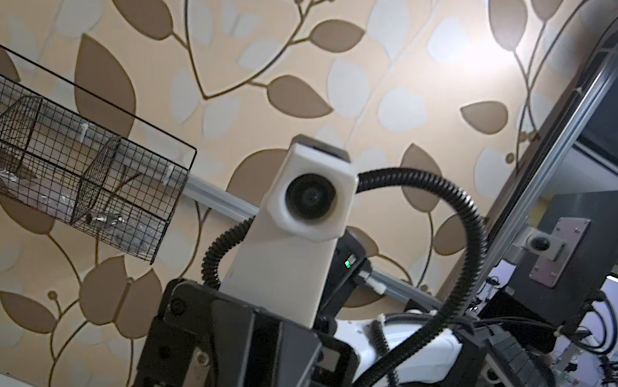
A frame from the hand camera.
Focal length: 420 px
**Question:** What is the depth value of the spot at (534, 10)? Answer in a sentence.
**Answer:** The camera is 77.8 cm from the spot at (534, 10).

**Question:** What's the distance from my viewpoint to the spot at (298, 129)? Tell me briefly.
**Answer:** Maybe 71.1 cm.

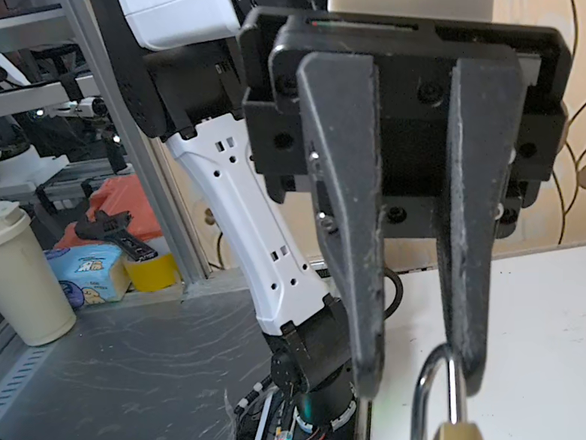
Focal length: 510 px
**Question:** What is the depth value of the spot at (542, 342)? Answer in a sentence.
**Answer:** The camera is 58.6 cm from the spot at (542, 342).

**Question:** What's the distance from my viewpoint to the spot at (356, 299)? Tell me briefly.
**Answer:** Maybe 11.5 cm.

